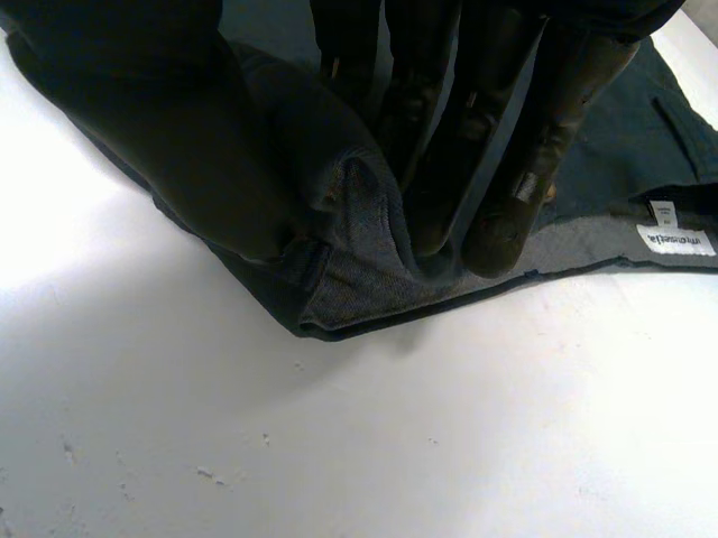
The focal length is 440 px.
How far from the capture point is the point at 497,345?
169mm

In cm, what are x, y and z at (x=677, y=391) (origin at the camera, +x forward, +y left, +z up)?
(19.8, -14.6, -5.7)

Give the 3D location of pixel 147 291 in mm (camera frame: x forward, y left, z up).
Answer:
(133, 63, -8)

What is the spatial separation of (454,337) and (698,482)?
0.397ft

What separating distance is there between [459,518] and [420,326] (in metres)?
0.061

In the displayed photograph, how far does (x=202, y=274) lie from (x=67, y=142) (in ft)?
0.217

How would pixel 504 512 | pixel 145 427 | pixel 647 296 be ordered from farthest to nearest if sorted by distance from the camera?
pixel 647 296 > pixel 504 512 > pixel 145 427

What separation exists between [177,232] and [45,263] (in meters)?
0.038

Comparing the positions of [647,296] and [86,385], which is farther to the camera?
[647,296]

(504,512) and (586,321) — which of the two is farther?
(586,321)

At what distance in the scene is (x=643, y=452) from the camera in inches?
6.85

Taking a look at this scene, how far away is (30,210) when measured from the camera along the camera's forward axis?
0.134 metres

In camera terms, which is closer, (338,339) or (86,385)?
(86,385)

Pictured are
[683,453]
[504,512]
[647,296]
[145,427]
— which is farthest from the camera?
[647,296]

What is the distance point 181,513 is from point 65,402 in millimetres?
42

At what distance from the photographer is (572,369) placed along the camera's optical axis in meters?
0.179

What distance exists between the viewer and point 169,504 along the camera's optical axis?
0.364 feet

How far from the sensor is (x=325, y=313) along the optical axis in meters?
0.141

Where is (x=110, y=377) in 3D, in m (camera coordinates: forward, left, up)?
(0.119, 0.066, -0.030)

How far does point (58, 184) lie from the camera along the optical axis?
0.462 ft

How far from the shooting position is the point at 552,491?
0.492 ft

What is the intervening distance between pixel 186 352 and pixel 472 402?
3.79 inches

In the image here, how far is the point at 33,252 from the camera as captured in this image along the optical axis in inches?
5.07
